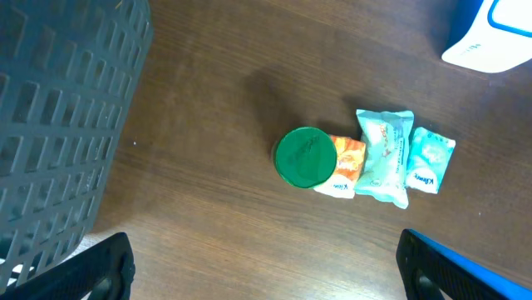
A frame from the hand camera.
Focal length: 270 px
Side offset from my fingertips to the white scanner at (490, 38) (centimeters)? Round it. right: 26
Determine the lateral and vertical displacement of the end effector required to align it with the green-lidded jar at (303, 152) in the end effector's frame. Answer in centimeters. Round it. right: 4, down: 6
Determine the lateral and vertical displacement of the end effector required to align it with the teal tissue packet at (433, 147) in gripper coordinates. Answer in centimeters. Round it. right: 21, down: 7
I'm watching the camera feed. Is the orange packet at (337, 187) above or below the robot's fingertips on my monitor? above
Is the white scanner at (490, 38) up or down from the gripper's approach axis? up
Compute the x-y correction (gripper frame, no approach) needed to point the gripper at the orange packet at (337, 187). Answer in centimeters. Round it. right: 9, down: 12
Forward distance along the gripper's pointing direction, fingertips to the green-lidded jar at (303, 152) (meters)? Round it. 0.18
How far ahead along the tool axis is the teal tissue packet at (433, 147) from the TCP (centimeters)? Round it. 24
